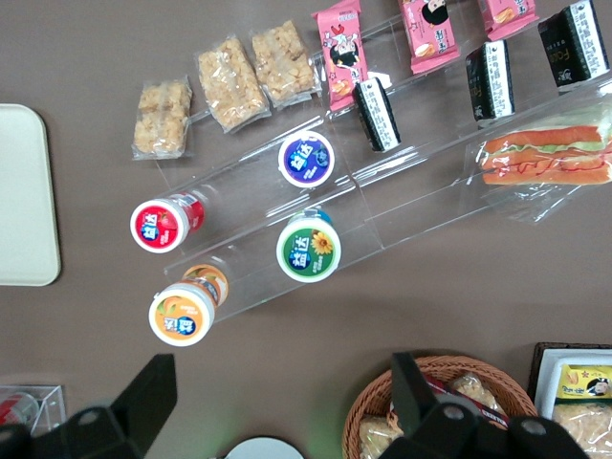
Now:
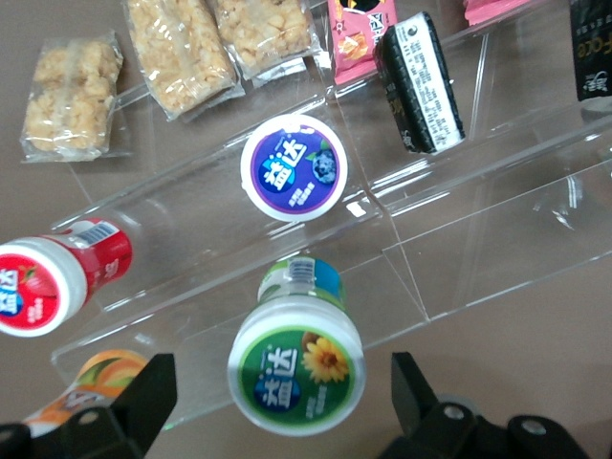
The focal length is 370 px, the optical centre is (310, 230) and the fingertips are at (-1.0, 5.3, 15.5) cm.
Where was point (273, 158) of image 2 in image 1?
[295, 153]
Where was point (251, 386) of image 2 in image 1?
[287, 256]
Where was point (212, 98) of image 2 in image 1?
[251, 118]
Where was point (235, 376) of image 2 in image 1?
[280, 251]
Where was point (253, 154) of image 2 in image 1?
[285, 151]
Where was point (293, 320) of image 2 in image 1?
[306, 224]
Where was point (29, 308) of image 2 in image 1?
[161, 236]
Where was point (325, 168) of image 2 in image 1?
[322, 159]
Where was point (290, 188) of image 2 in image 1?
[304, 169]
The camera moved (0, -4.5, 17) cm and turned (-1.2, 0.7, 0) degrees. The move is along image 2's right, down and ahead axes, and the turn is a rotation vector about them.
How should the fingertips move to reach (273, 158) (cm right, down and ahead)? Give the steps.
Match in image 1: (295, 153)
Lens distortion: small, but there's too little parallax to triangulate reliably
Estimated depth ~ 18.5 cm
Right of the camera = (x - centre x) * depth / focal length = (273 - 310) * 18.5 / 370 = -1.9 cm
Down from the camera = (y - centre y) * depth / focal length = (158 - 230) * 18.5 / 370 = -3.6 cm
From the fingertips = (right, down, depth) - fingertips = (-1.9, -3.6, 18.5) - (-1.0, 5.3, 15.5) = (-0.9, -8.9, 3.0) cm
Between the fingers? no
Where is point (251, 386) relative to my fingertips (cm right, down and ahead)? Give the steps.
Match in image 1: (287, 256)
Lens distortion: small
Without the rotation = (287, 256) rotated by (1.2, -0.7, 0) degrees = (282, 248)
Disparity in y = 248 - 386 = -138 px
Pixels from centre = 248 - 230 = 18 px
Depth = (focal length * move down - pixels from centre * move ahead) / disparity = (370 * (-4.5) - 18 * 17) / (-138) = (-1665 - 306) / (-138) = -1971 / (-138) = 14.3 cm
Right of the camera = (x - centre x) * depth / focal length = (251 - 310) * 14.3 / 370 = -2.3 cm
Down from the camera = (y - centre y) * depth / focal length = (386 - 230) * 14.3 / 370 = 6.0 cm
From the fingertips = (right, down, depth) - fingertips = (-2.3, 6.0, 14.3) - (-1.0, 5.3, 15.5) = (-1.3, 0.7, -1.2) cm
Between the fingers? yes
